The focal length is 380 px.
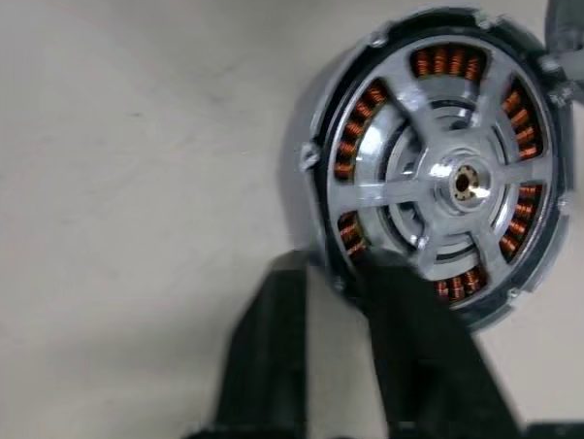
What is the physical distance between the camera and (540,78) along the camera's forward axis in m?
0.11

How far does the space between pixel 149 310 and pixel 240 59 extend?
7.4cm

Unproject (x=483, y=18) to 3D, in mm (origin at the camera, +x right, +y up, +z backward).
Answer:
(51, 53, -100)

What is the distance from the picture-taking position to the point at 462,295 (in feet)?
0.38

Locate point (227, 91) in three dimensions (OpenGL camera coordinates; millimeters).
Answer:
(-18, 36, -106)

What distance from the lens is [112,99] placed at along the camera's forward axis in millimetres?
97

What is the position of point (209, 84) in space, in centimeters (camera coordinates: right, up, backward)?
(-2.3, 3.7, -10.4)

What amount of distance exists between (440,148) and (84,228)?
0.10 m

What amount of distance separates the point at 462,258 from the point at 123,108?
103 mm

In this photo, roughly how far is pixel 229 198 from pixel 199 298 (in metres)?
0.03

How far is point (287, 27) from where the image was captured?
11.1 cm

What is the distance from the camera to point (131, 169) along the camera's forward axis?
0.330 ft

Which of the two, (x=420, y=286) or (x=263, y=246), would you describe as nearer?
(x=420, y=286)

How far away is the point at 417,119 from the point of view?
0.325ft

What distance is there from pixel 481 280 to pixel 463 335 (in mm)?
55

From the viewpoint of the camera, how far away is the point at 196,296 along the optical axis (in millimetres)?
108

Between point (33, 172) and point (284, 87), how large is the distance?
0.07 m

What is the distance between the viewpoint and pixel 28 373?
0.10 m

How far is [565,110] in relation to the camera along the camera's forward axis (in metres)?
0.11
